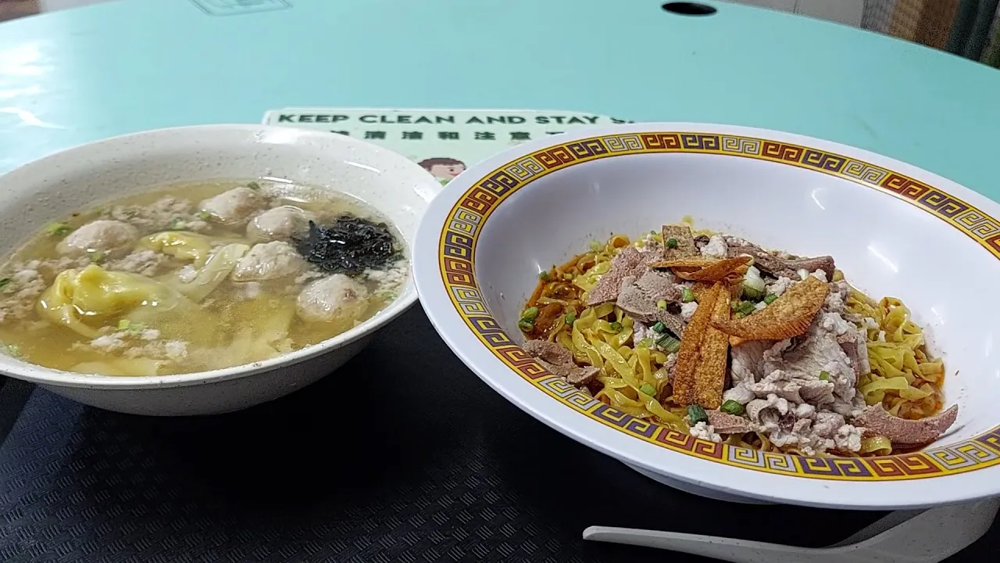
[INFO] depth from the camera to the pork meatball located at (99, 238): 0.370 meters.
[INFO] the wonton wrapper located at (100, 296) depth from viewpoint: 0.337 meters.
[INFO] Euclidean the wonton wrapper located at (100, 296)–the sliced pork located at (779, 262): 0.239 meters.
